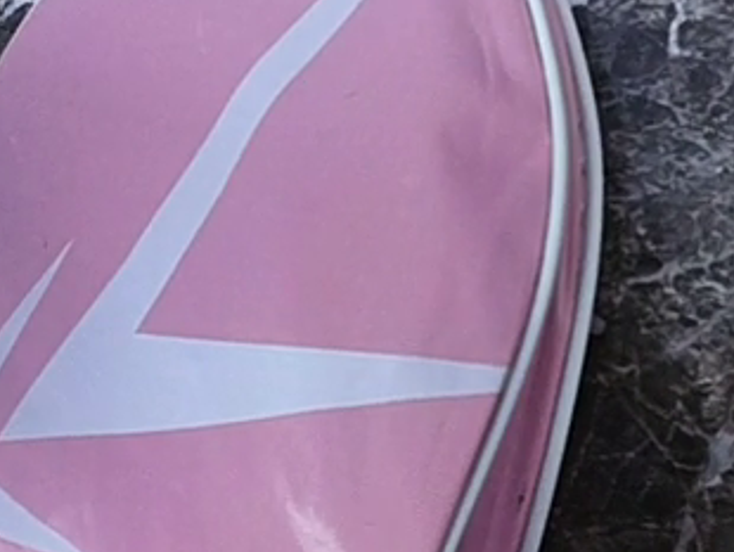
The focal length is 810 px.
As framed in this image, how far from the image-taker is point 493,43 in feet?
0.391

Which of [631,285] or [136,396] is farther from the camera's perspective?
[136,396]

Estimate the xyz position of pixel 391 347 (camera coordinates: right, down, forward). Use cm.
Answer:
(0.3, 1.0, 11.5)

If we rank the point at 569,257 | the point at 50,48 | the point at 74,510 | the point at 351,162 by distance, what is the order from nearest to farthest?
the point at 569,257 < the point at 351,162 < the point at 74,510 < the point at 50,48

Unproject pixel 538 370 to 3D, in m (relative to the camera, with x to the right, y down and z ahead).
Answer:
(0.022, 0.013, 0.105)

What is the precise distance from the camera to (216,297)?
0.462ft

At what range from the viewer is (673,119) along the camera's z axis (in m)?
0.118

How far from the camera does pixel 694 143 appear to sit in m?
0.115

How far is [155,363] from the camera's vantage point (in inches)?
5.80

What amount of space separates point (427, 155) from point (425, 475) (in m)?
0.046

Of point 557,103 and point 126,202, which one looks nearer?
point 557,103

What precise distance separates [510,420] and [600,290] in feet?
0.096

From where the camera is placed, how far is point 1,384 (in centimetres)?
18.2

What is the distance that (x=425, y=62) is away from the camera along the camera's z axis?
0.408 ft

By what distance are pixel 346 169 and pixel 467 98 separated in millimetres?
23

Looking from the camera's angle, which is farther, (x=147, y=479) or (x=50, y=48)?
(x=50, y=48)

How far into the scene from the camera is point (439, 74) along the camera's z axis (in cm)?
12.2

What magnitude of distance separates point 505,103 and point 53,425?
0.379ft

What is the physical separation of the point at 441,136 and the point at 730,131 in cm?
4.4

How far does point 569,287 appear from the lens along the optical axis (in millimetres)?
108

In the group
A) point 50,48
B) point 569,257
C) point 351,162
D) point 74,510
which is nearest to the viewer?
point 569,257

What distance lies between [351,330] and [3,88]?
0.518 ft

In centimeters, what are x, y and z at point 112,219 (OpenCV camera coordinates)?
(-5.5, -1.2, 16.8)
